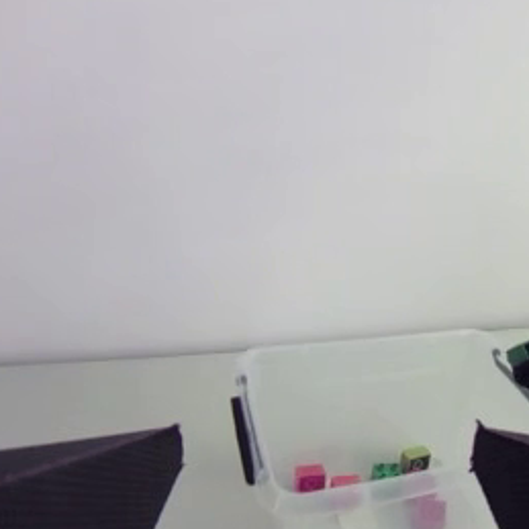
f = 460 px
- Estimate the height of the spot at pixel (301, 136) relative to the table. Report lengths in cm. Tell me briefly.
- Relative to the table, the height of the spot at pixel (301, 136) is 34.4 centimeters.
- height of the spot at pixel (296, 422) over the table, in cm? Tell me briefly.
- Relative to the table, the height of the spot at pixel (296, 422) is 9.4 centimeters.
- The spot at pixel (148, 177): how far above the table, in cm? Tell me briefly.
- Measured up from the table, the spot at pixel (148, 177) is at 28.9 centimeters.
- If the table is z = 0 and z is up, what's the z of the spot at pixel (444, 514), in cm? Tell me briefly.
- Measured up from the table, the spot at pixel (444, 514) is at 0.0 centimeters.
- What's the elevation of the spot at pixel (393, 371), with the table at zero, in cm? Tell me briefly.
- Relative to the table, the height of the spot at pixel (393, 371) is 14.5 centimeters.
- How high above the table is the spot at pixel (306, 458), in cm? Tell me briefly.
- Relative to the table, the height of the spot at pixel (306, 458) is 4.1 centimeters.
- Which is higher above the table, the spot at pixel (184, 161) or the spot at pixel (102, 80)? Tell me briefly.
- The one that's higher is the spot at pixel (102, 80).
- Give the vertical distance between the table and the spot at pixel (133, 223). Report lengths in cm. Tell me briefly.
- The spot at pixel (133, 223) is 22.3 centimeters above the table.
